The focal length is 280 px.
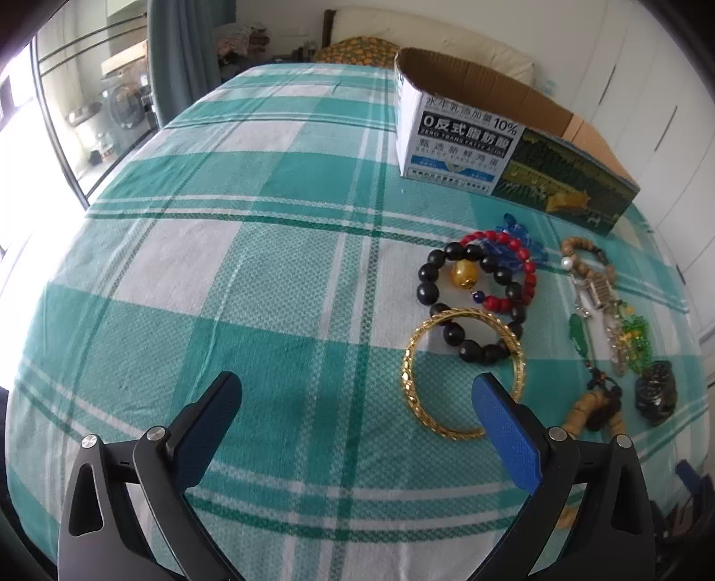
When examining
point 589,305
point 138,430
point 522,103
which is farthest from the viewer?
point 522,103

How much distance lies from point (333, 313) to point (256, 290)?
4.5cm

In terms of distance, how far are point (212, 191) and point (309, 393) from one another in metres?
0.175

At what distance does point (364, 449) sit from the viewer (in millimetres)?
111

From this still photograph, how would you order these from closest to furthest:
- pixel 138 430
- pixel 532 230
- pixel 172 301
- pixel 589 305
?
1. pixel 138 430
2. pixel 172 301
3. pixel 589 305
4. pixel 532 230

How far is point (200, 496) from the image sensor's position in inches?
3.43

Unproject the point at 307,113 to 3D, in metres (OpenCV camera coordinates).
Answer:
(-0.058, -0.225, 0.283)

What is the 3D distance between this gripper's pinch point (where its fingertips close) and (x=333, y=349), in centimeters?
1.4

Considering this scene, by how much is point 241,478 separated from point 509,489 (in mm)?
132

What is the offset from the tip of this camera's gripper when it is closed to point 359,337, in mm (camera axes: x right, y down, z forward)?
(2, -14, 10)

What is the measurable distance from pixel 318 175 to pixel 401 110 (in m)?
0.099

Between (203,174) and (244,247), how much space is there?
4.35 inches

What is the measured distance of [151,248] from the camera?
156 millimetres

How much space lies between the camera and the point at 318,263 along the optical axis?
162 mm

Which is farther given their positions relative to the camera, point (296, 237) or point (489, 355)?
point (296, 237)

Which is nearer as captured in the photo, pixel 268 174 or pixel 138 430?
pixel 138 430

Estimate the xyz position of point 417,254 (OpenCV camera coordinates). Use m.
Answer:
(0.040, -0.026, 0.174)

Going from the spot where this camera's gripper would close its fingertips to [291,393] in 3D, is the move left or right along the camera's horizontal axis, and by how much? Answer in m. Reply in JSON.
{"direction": "left", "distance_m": 0.029}

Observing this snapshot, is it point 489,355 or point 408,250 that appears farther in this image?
point 408,250

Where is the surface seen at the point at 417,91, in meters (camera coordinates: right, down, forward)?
(0.045, -0.147, 0.155)

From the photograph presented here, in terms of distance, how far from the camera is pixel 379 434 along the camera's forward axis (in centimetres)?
11.5

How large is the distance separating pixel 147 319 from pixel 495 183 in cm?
28.5

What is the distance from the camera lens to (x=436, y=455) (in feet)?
0.363

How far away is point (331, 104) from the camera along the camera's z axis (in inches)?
11.97

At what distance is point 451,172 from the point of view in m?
0.209

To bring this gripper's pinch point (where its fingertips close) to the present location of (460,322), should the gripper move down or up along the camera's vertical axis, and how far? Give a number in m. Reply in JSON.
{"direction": "up", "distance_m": 0.020}

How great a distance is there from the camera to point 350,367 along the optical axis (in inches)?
5.16
